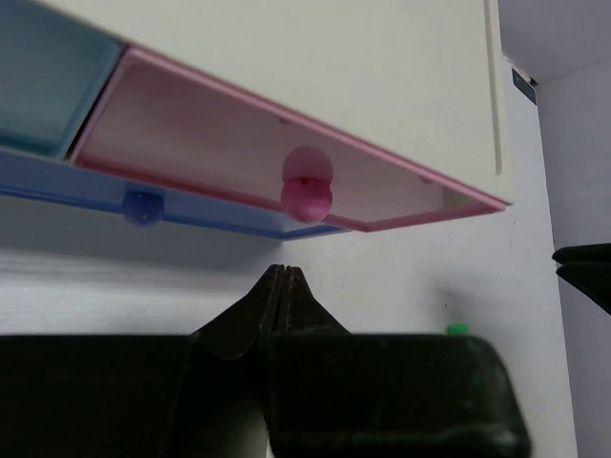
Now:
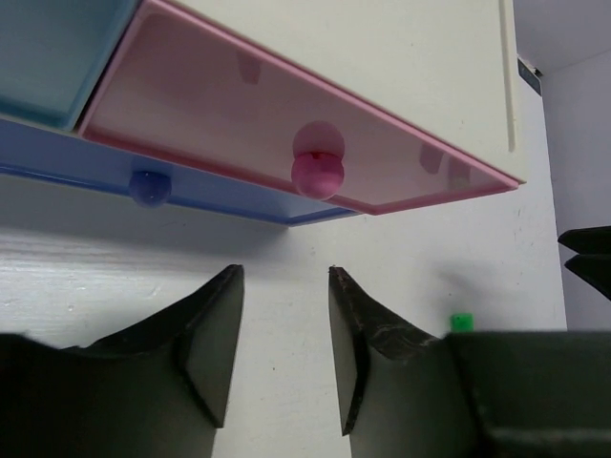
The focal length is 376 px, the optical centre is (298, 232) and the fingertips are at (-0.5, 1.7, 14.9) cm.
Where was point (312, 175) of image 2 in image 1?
[300, 200]
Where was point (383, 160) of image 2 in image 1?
[370, 186]
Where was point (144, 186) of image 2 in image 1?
[137, 207]
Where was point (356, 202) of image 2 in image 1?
[348, 220]
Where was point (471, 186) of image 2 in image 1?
[459, 206]
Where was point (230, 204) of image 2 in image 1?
[224, 220]
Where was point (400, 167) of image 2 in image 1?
[389, 189]
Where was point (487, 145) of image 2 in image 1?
[472, 169]
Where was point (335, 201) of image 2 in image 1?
[327, 220]
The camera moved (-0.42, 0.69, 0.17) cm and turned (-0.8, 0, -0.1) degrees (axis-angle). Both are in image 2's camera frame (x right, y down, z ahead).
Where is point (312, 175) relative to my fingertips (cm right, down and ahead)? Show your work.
Match in image 1: (300, 200)
Lens distortion: small
Without the rotation = (300, 200) rotated by (0.8, 0, 0.1) degrees = (300, 195)
Shift in y = 195 - 175 = 20 px
Pixels from centre = 195 - 232 = -37 px
Depth = (focal length · move down - pixels from centre · move ahead) / shift = (376 · 0.69 - (-37) · 0.17) / 20 = (259.44 - (-6.29)) / 20 = 265.73 / 20 = 13.3 cm
Right of the camera = (x - centre x) · depth / focal length = (312 - 298) · 13.3 / 376 = 0.5 cm
Down from the camera = (y - centre y) · depth / focal length = (175 - 232) · 13.3 / 376 = -2.0 cm
Offset = (right, down, depth) - fingertips = (0.5, -2.0, 13.3) - (-0.5, 1.7, 14.9) = (1.0, -3.7, -1.6) cm
Between the fingers? no
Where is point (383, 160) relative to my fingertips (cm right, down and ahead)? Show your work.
Match in image 1: (370, 186)
Lens distortion: small
Without the rotation = (370, 186) rotated by (0.8, 0, 0.1) degrees = (370, 181)
Shift in y = 181 - 160 = 21 px
Pixels from centre = 181 - 232 = -51 px
Depth = (focal length · move down - pixels from centre · move ahead) / shift = (376 · 0.69 - (-51) · 0.17) / 21 = (259.44 - (-8.67)) / 21 = 268.11 / 21 = 12.8 cm
Right of the camera = (x - centre x) · depth / focal length = (383 - 298) · 12.8 / 376 = 2.9 cm
Down from the camera = (y - centre y) · depth / focal length = (160 - 232) · 12.8 / 376 = -2.5 cm
Offset = (right, down, depth) - fingertips = (2.9, -2.5, 12.8) - (-0.5, 1.7, 14.9) = (3.4, -4.2, -2.1) cm
Between the fingers? no
